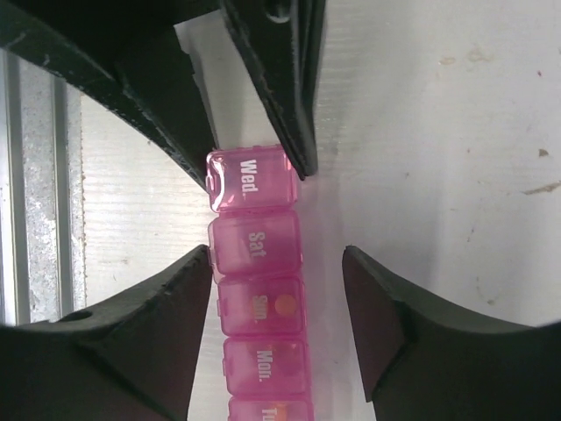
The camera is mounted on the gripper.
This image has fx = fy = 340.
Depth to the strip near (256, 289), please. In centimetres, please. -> The strip near (256, 289) sits about 15.3 centimetres away.
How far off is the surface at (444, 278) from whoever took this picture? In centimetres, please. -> 16.3 centimetres, roughly.
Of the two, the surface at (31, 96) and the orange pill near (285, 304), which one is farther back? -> My answer is the surface at (31, 96).
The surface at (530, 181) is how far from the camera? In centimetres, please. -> I'd estimate 15.5 centimetres.
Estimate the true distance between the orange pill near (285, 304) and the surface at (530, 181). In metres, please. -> About 0.125 metres apart.
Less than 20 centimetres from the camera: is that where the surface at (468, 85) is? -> Yes.
